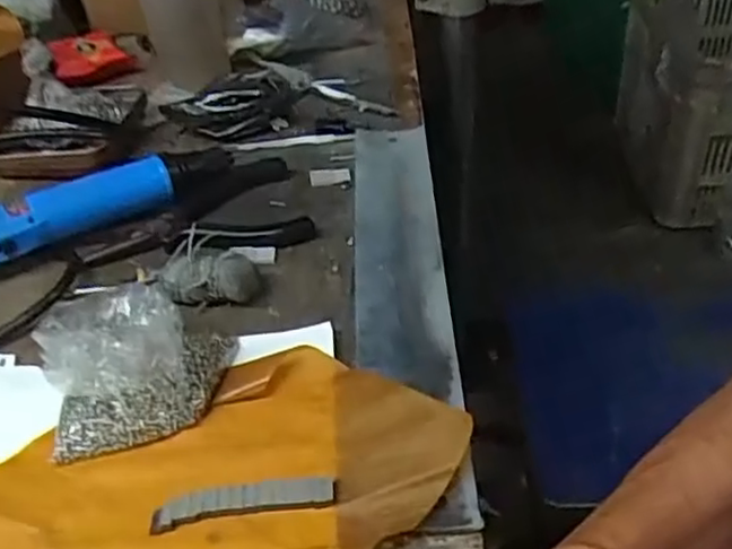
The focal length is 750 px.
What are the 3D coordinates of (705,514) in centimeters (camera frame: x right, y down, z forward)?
(13.8, 9.7, 30.6)

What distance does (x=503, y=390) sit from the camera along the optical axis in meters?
1.222

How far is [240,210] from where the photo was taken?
521 mm

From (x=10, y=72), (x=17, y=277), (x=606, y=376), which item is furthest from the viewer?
(x=606, y=376)

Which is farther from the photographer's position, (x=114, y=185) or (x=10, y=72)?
(x=10, y=72)

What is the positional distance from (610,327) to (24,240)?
989 millimetres

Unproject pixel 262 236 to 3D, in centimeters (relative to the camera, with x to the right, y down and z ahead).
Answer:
(-6.6, -2.4, 48.3)

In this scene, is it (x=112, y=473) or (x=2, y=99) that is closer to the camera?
(x=112, y=473)

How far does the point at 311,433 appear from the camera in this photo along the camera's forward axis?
1.177ft

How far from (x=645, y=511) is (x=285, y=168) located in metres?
0.363

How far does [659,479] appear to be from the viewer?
30.8cm

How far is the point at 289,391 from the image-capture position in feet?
1.244

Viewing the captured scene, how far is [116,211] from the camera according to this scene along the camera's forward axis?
507mm

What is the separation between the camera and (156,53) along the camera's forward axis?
76.1cm

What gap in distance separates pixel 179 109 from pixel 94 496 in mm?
352

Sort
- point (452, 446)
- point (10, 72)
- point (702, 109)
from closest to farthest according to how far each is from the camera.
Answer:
point (452, 446)
point (10, 72)
point (702, 109)

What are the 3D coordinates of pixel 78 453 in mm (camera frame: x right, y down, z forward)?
(-138, 86, 361)

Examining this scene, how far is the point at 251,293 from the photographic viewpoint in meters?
0.438

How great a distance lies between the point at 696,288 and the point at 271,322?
1.113 metres

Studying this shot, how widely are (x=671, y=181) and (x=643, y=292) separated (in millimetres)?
304

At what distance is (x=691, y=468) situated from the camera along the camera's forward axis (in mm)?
313

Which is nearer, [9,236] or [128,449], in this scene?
[128,449]

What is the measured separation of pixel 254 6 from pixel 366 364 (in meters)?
0.578
